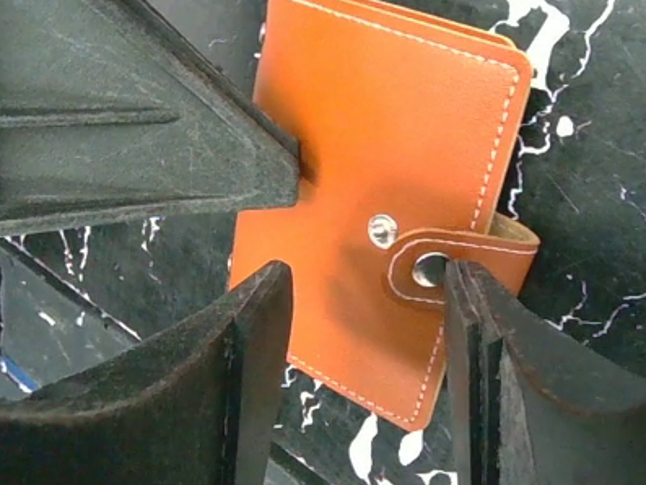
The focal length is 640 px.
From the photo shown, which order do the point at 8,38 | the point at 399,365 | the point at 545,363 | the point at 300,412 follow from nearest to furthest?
the point at 545,363
the point at 8,38
the point at 399,365
the point at 300,412

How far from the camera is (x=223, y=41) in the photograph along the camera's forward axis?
0.201m

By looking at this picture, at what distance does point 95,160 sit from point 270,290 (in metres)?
0.055

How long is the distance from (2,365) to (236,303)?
28.5cm

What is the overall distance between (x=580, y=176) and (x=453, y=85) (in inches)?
1.49

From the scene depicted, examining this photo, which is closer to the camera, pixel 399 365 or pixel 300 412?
pixel 399 365

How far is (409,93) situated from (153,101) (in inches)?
2.26

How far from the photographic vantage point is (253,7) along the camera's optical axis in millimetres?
190

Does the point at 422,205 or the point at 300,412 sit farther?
the point at 300,412

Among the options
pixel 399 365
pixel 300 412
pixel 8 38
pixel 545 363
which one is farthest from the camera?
pixel 300 412

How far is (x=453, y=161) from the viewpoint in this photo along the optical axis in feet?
0.474

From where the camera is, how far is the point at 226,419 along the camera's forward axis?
91 mm

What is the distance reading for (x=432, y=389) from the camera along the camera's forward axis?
171mm

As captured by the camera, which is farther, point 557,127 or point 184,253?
point 184,253

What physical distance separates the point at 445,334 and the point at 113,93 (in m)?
0.094

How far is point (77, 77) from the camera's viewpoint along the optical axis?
0.460 ft

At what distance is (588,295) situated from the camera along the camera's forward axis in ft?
0.499

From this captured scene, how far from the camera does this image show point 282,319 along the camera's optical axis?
0.137 metres

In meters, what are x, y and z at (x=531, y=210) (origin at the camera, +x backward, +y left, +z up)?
(-0.155, -0.052, 0.008)

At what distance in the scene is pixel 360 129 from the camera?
6.18 inches

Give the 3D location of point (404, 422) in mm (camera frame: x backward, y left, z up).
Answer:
(-179, -23, -50)

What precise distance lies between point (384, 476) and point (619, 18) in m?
0.154

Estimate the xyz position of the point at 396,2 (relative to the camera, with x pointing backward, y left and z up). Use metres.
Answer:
(-0.161, -0.019, 0.062)
